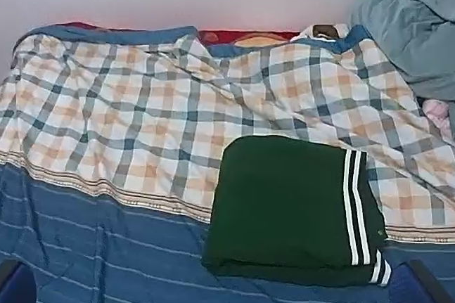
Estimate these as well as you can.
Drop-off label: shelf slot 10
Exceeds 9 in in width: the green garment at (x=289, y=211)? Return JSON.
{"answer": true}

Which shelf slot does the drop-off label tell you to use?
The label says to use shelf slot 10.

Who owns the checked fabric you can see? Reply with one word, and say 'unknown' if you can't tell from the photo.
Unknown

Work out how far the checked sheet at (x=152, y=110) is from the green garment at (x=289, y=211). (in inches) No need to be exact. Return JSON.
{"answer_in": 17}

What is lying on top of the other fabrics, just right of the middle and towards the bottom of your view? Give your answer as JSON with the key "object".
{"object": "folded dark green cloth item with white stripes"}

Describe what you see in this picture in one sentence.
A folded dark green cloth item with white stripes lies on a checked and blue striped fabric, with more bedding in the top right corner.

